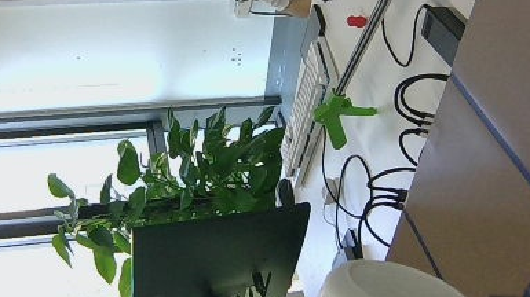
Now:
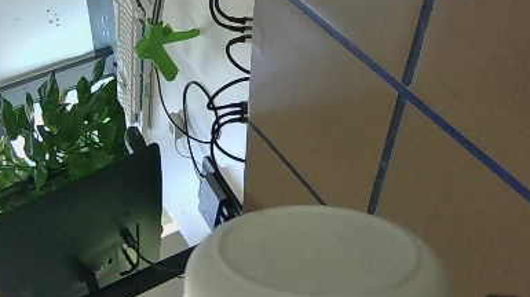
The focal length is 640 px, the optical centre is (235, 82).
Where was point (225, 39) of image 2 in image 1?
[400, 126]
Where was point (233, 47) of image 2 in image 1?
[407, 137]
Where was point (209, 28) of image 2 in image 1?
[387, 111]
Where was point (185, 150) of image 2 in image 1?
[331, 217]
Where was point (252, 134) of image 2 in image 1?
[404, 222]
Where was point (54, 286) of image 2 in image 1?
out of view
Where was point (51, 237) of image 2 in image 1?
[194, 258]
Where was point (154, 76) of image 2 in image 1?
[321, 140]
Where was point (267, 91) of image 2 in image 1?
[429, 187]
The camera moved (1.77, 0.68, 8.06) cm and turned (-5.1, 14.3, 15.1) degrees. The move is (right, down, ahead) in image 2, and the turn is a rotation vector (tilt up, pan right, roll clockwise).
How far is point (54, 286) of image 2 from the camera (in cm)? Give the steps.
Same point in image 1: out of view, so can't triangulate
Depth ≈ 114.2 cm
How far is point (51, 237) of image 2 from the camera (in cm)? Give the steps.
Same point in image 1: (194, 258)
Lens distortion: small
Corrected for the turn = (194, 258) rotated by (5.1, -14.3, -15.1) degrees = (74, 230)
Disparity in x = 74 − 51 = 23 px
Pixels from centre = 74 − 235 = -161 px
Depth = (focal length × move right − pixels from centre × move ahead) / disparity = (640 × 1.77 − (-161) × 8.06) / 23 = (1132.8 − (-1297.66)) / 23 = 2430.46 / 23 = 105.7 cm
